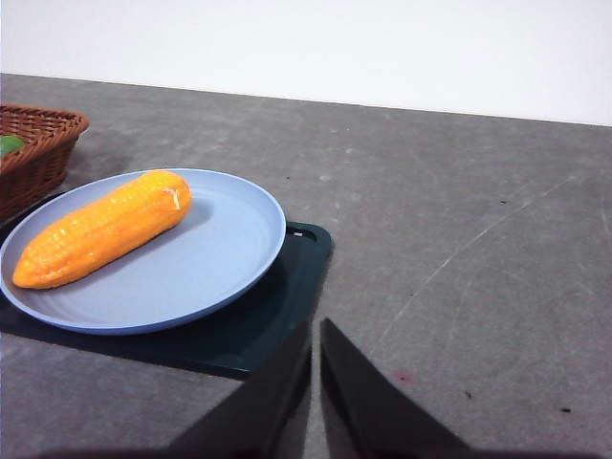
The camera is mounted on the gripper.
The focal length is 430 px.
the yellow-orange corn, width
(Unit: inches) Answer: 1.7 inches
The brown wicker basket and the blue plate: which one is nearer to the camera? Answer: The blue plate
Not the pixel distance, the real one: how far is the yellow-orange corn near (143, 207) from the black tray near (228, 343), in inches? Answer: 5.0 inches
